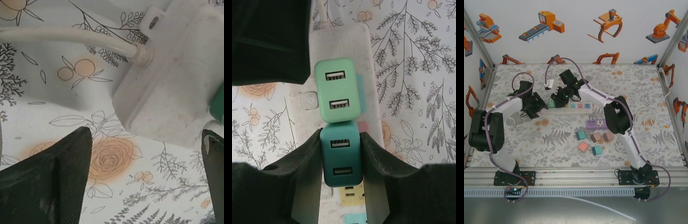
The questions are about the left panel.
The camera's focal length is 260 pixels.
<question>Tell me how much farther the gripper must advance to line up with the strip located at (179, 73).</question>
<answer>14 millimeters.</answer>
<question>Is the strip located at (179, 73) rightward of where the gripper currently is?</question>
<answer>Yep.</answer>
